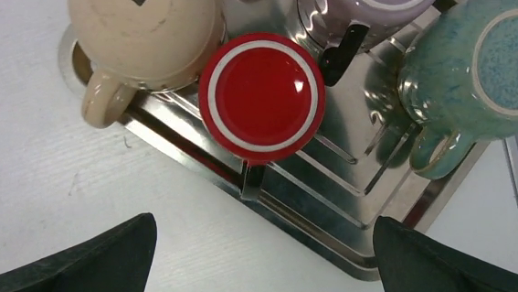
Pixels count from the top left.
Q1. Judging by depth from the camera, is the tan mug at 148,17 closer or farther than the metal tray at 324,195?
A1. closer

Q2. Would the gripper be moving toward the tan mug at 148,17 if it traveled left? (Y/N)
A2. Y.

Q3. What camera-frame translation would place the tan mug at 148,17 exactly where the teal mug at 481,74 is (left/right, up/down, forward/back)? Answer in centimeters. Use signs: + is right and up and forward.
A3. (21.5, -2.5, 3.0)

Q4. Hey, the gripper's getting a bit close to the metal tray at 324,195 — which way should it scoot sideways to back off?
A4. left

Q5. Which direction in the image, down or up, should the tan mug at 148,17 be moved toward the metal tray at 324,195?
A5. down

